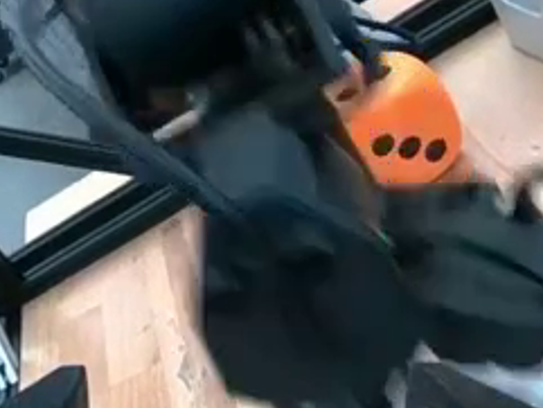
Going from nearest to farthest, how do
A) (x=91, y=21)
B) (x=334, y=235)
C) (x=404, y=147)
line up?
(x=334, y=235)
(x=91, y=21)
(x=404, y=147)

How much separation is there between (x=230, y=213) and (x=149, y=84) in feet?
0.25

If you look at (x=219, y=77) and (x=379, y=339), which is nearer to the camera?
(x=379, y=339)

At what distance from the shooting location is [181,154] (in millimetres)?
230

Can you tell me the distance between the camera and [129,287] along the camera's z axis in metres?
0.63

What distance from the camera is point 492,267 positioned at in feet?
0.86

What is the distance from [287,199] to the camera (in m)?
0.18

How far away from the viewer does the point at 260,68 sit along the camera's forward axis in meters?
0.23

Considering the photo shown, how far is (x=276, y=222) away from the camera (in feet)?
0.61

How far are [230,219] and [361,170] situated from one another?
59mm

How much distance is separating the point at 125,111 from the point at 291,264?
90 mm

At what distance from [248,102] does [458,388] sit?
151mm

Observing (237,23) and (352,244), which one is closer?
(352,244)

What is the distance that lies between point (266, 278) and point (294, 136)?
4.9 centimetres

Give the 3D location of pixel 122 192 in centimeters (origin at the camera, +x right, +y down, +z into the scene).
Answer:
(-15.2, -1.1, 73.0)

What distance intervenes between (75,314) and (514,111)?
15.68 inches

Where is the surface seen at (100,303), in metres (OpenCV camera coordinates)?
(-0.155, 0.089, 0.636)

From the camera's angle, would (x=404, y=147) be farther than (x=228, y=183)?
Yes

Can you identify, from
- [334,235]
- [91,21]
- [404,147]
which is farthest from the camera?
[404,147]

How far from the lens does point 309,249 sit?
0.621 ft

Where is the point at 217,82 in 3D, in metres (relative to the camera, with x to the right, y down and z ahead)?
(-0.019, -0.040, 0.243)

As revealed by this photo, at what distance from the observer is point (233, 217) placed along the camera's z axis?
0.608 ft

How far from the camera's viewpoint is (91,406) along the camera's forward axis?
534 millimetres
